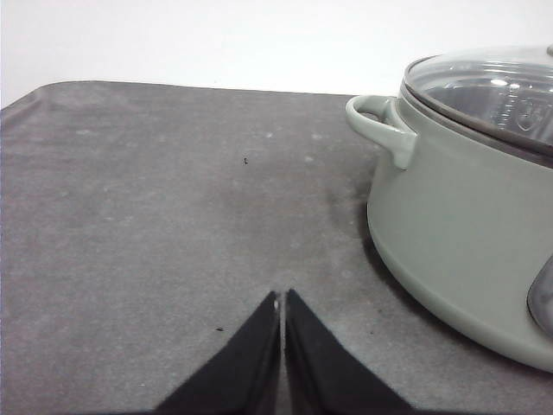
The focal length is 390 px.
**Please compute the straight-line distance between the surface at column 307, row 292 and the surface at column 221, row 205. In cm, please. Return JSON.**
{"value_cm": 13.8}

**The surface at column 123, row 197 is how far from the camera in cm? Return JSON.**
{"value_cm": 38.6}

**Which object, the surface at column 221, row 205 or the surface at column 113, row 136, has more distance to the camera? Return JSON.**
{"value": "surface at column 113, row 136"}

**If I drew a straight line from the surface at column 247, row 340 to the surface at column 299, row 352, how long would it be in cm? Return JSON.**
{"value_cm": 1.1}

